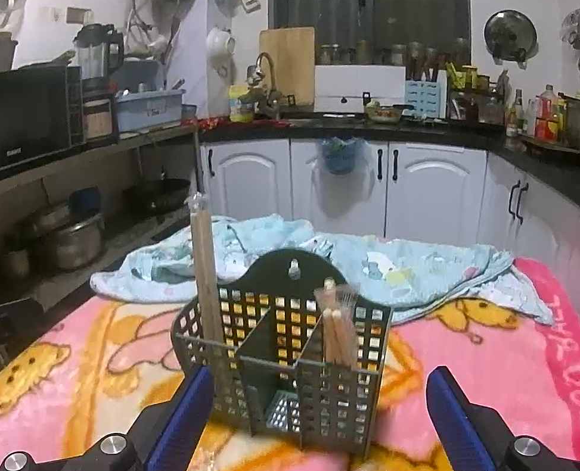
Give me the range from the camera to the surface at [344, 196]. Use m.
approx. 1.54 m
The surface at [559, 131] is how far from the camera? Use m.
approx. 1.26 m
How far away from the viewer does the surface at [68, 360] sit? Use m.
approx. 0.41 m
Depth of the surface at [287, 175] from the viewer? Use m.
approx. 1.58 m
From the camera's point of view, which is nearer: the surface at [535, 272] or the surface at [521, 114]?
the surface at [535, 272]
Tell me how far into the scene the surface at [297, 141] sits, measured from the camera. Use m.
approx. 1.51 m
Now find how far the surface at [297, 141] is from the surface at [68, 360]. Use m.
approx. 1.28 m
